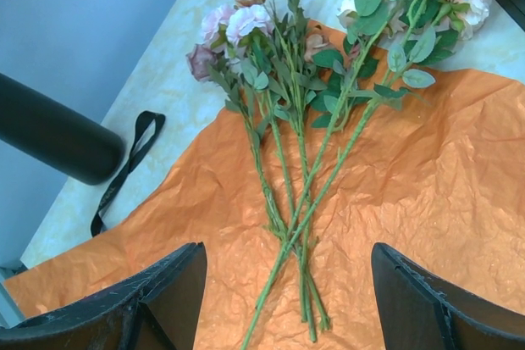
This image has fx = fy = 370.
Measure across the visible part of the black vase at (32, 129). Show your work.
True size ~ 8.5 cm
Edges: (22, 151), (49, 98)
Size in pixels = sqrt((49 - 22)**2 + (151 - 98)**2) = 59 px
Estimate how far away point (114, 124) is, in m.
0.669
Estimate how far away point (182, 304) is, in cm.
11.7
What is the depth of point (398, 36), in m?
0.402
